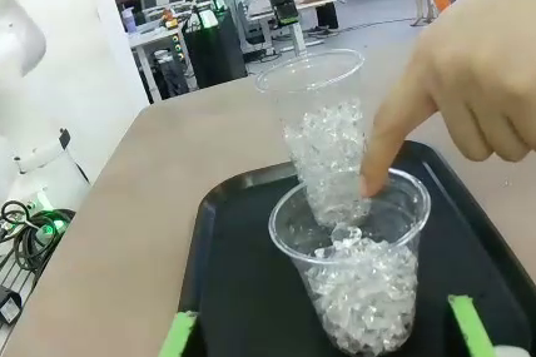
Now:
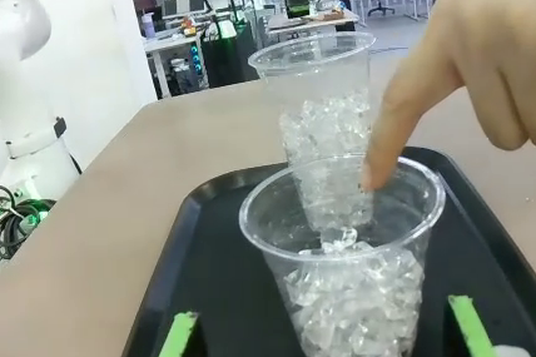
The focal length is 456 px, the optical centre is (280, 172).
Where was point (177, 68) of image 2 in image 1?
[161, 60]
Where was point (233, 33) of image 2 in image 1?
[215, 22]
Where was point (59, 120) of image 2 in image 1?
[63, 132]
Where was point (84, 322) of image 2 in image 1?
[128, 324]
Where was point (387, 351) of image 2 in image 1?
[393, 325]
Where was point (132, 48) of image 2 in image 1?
[118, 48]
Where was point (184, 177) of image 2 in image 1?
[192, 180]
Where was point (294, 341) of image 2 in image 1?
[316, 322]
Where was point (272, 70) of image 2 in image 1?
[274, 90]
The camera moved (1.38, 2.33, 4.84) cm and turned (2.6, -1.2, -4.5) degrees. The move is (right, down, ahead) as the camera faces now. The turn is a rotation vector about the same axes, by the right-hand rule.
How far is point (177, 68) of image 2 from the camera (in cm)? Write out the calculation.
Same point in image 1: (161, 60)
Lens distortion: small
Corrected for the turn = (161, 60) rotated by (-2.6, 1.2, 4.5) degrees = (181, 74)
Disparity in y = 74 − 68 = 6 px, too small to triangulate
Estimated depth ≈ 354.1 cm
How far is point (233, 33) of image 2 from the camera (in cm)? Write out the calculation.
Same point in image 1: (215, 22)
Lens distortion: too large to triangulate
Estimated depth ≈ 265.2 cm
